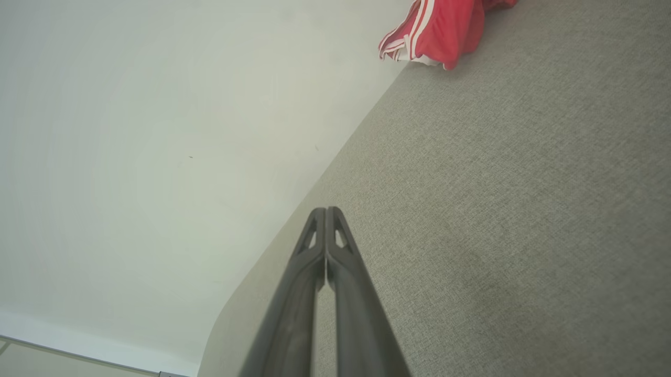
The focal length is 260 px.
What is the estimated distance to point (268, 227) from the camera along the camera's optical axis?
74.0cm

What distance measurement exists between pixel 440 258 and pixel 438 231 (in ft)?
0.078

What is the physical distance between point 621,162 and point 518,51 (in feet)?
0.522

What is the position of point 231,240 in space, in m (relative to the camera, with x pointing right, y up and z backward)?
(-0.307, -0.094, -0.748)

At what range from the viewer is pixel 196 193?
67.0 cm

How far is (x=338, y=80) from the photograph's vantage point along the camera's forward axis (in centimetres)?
57.5

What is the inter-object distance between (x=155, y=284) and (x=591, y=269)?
0.985 meters

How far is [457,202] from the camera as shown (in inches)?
7.97

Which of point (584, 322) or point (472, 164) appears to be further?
point (472, 164)

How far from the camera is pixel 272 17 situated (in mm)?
509

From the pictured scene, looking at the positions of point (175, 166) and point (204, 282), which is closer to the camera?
point (175, 166)

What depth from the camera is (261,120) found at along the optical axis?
60.1 cm

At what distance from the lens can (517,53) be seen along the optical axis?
232 millimetres

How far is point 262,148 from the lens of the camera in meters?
0.633

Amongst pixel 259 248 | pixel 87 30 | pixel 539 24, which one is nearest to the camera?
pixel 539 24

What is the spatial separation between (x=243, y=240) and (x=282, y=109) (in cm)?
38.9

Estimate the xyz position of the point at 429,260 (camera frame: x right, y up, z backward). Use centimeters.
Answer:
(7.1, -4.0, -19.7)

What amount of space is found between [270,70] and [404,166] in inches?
16.70

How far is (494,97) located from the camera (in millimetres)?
228

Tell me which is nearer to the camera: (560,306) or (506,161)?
(560,306)

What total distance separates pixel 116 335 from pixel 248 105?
36.88 inches

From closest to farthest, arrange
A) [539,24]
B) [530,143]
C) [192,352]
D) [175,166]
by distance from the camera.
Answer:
[530,143], [539,24], [175,166], [192,352]

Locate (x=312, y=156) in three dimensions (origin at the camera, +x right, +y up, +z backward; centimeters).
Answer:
(-6.3, 13.1, -65.5)
